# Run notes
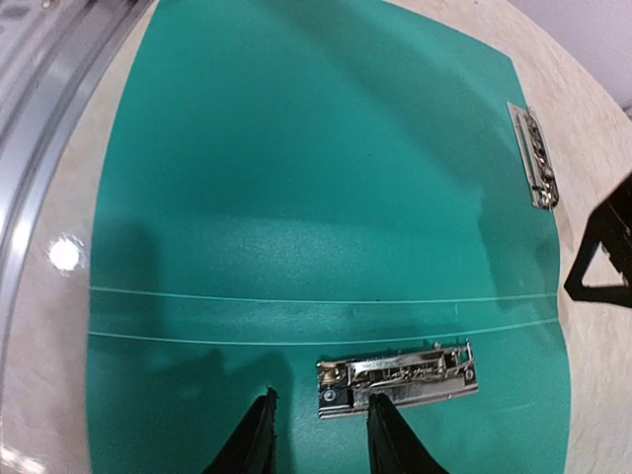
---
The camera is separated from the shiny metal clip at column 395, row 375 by sixteen centimetres.
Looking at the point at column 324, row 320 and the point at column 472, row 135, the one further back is the point at column 472, row 135.
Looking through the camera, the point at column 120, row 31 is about sixteen centimetres away.
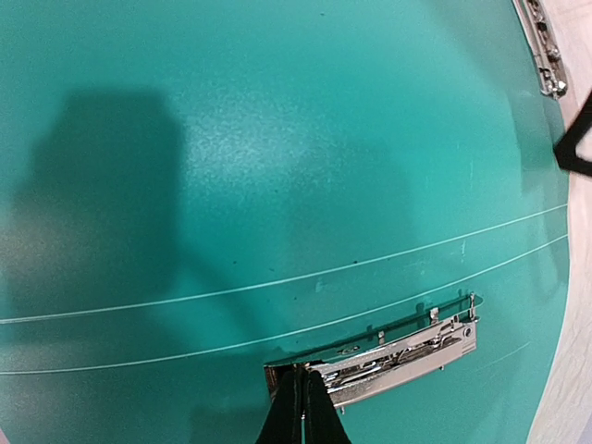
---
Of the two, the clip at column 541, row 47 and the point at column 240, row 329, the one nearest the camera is the point at column 240, row 329.
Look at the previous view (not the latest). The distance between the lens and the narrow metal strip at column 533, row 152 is twenty-five centimetres.
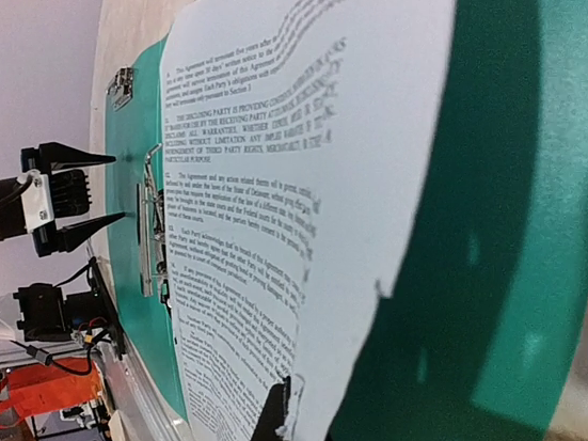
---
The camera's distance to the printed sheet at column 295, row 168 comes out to thirteen centimetres.
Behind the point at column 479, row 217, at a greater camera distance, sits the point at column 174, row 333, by fifteen centimetres.
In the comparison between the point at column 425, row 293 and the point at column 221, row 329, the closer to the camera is the point at column 425, row 293.
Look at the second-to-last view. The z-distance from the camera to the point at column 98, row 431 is eight centimetres.
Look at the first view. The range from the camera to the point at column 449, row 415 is seventeen centimetres.
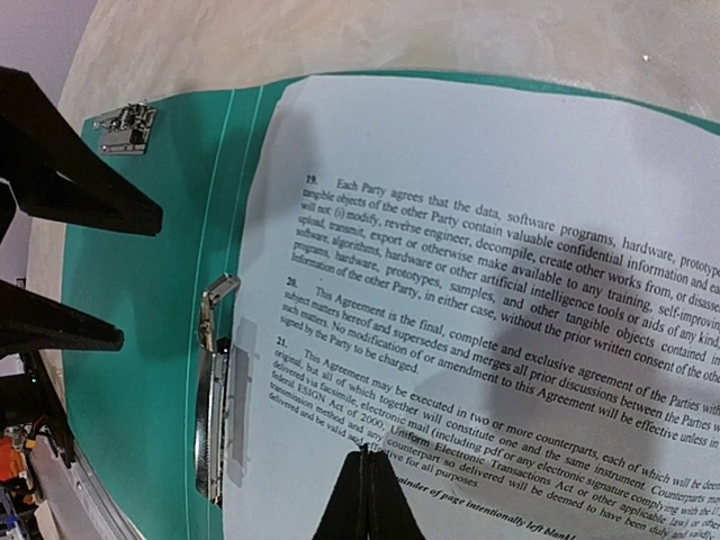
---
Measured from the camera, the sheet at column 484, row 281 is ten centimetres away.
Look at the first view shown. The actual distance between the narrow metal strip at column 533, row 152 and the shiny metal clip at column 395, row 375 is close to twenty-three centimetres.
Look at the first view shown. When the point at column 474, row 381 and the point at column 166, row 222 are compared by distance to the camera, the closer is the point at column 166, row 222.
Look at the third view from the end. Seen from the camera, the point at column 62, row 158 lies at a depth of seven centimetres.
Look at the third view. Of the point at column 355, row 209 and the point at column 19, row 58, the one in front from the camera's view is the point at column 355, row 209.
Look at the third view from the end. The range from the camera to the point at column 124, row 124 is eight centimetres.
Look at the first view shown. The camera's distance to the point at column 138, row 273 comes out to fourteen centimetres.
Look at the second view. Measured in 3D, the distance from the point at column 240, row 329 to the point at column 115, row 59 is nine centimetres.
